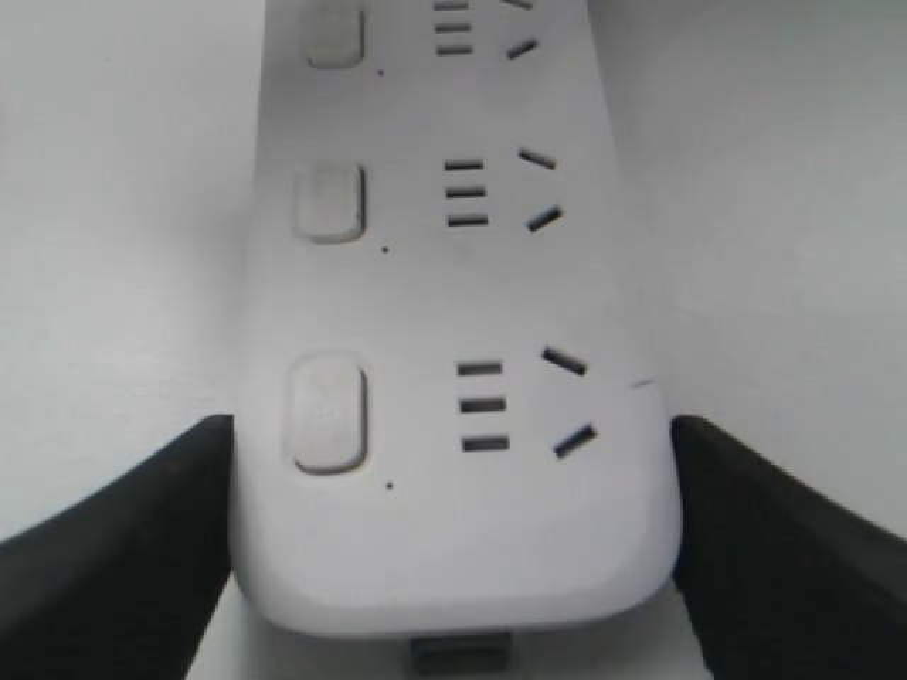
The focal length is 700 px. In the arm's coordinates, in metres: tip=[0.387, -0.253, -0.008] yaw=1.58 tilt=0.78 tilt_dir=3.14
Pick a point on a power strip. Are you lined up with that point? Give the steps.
Power strip: at (455, 524)
Going straight down, the gripper lands at: (460, 494)
Offset right in the picture: about -0.001 m
Offset up in the picture: about -0.007 m
Picture right, in the arm's axes = (cos(yaw), sin(yaw)) = (cos(1.58), sin(1.58)) = (-0.009, 1.000)
Picture up, in the arm's axes = (-sin(yaw), cos(yaw)) = (-1.000, -0.009)
Move = offset right * picture right + offset up * picture up = -0.001 * (-0.009, 1.000) + (-0.007) * (-1.000, -0.009) = (0.007, -0.001) m
New position = tip + move = (0.387, -0.253) + (0.007, -0.001) = (0.394, -0.254) m
Distance to move = sqrt(0.007^2 + (-0.001)^2) = 0.007 m
Lined up (within 0.02 m)? 0.007 < 0.02, so yes
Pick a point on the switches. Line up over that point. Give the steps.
Switches: at (326, 414)
Going straight down, the gripper lands at: (460, 494)
Offset right in the picture: about -0.021 m
Offset up in the picture: about 0.009 m
Picture right, in the arm's axes = (cos(yaw), sin(yaw)) = (cos(1.58), sin(1.58)) = (-0.009, 1.000)
Picture up, in the arm's axes = (-sin(yaw), cos(yaw)) = (-1.000, -0.009)
Move = offset right * picture right + offset up * picture up = -0.021 * (-0.009, 1.000) + 0.009 * (-1.000, -0.009) = (-0.009, -0.021) m
New position = tip + move = (0.387, -0.253) + (-0.009, -0.021) = (0.378, -0.274) m
Distance to move = sqrt((-0.009)^2 + (-0.021)^2) = 0.023 m
Lined up before moving (within 0.02 m)? 0.023 >= 0.02, so no
